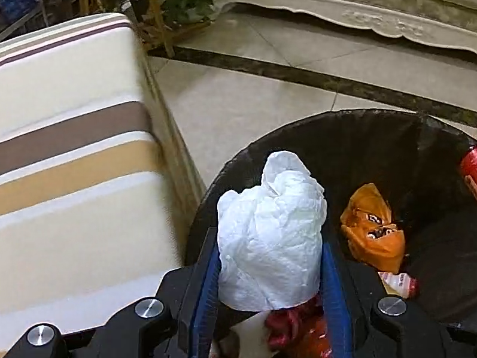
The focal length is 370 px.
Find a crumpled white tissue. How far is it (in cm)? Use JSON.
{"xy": [271, 236], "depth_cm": 9.9}
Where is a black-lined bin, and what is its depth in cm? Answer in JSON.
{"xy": [444, 260], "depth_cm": 28.7}
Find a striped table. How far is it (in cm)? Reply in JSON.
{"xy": [38, 129], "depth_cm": 20.2}
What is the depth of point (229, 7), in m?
1.686
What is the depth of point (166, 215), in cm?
16.4
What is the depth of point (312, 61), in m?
1.394
